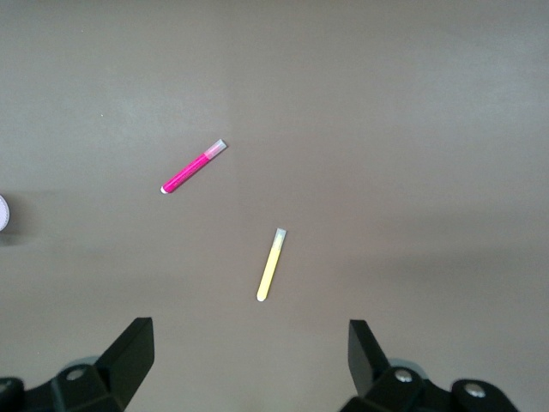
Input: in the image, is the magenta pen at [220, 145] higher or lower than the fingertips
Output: higher
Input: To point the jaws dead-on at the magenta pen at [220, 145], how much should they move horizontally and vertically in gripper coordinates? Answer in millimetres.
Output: 78 left / 116 up
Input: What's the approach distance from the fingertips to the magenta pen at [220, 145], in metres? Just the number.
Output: 0.399
